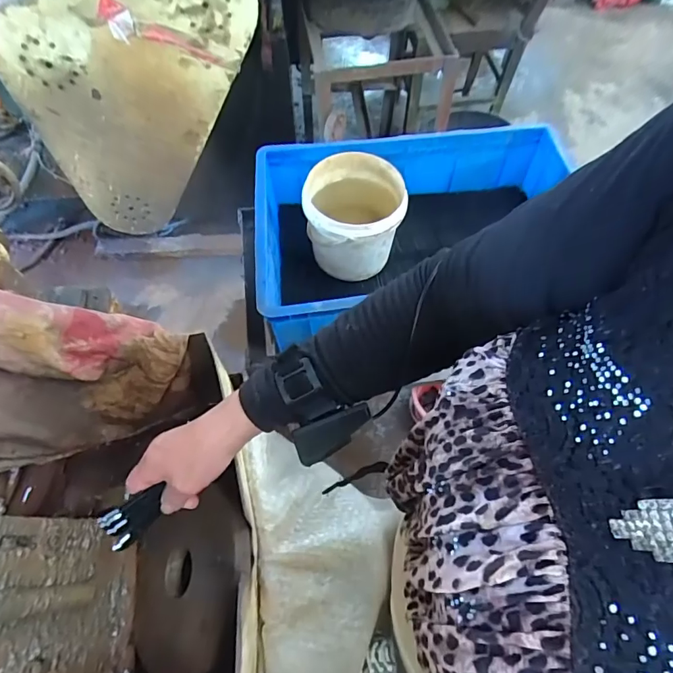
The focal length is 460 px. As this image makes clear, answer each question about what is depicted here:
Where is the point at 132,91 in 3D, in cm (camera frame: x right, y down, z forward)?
(-47.1, -56.3, 104.9)

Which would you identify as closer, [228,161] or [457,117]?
[228,161]

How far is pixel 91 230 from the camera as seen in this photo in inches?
64.21

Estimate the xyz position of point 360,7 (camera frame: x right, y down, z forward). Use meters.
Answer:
(0.061, -0.831, 1.151)

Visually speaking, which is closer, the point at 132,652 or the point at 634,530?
the point at 634,530

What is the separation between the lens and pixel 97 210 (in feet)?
4.52

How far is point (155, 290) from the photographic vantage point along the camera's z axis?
1590 mm

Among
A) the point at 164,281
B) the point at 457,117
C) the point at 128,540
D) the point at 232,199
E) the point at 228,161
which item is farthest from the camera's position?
the point at 457,117

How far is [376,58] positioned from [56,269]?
191.4 cm

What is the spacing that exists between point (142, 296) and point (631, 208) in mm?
1597

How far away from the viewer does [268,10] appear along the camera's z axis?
1.09 meters

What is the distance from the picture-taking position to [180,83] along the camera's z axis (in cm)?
106.3

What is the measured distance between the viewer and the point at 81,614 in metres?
0.46

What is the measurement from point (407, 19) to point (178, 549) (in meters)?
1.51

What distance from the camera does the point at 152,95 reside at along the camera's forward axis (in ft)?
3.50

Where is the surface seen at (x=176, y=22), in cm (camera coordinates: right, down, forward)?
(-33.5, -65.6, 95.1)

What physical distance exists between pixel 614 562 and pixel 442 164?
78.4cm

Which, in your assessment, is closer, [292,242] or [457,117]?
[292,242]

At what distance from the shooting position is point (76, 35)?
94.6cm

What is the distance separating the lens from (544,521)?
0.20 meters

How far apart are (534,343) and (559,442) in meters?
0.07

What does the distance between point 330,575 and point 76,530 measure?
11.07 inches

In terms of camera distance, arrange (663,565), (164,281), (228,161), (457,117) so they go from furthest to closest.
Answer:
(457,117) > (164,281) > (228,161) > (663,565)
